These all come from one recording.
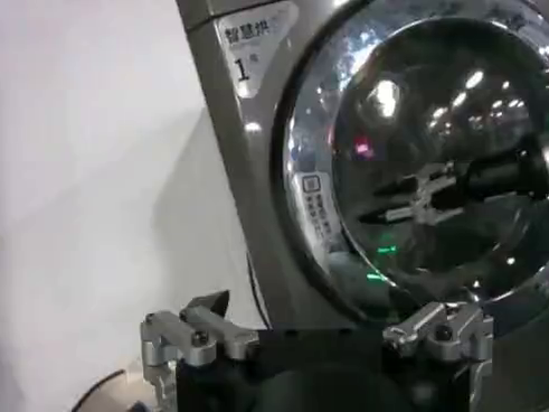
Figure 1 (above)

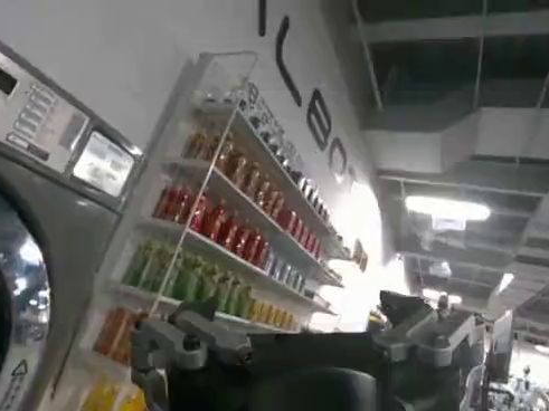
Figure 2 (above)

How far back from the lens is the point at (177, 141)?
Roughly 189.3 cm.
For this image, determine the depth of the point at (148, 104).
Roughly 183.6 cm.
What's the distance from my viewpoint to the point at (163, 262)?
Roughly 175.2 cm.
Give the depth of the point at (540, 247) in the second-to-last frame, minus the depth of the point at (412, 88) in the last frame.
-439.7 cm.
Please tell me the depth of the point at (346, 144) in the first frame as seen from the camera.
Roughly 56.6 cm.
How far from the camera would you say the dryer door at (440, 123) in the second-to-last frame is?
Roughly 60.9 cm.
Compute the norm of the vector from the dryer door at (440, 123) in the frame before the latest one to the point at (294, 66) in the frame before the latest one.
Roughly 26.5 cm.
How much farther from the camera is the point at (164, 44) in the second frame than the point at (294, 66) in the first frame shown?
130.9 cm.
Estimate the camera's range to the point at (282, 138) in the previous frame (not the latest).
Roughly 53.8 cm.
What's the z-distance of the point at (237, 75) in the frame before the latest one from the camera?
Roughly 56.2 cm.
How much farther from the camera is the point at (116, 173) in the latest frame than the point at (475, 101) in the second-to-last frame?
9.3 cm.
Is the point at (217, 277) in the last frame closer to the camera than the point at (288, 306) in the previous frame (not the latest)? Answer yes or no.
No.
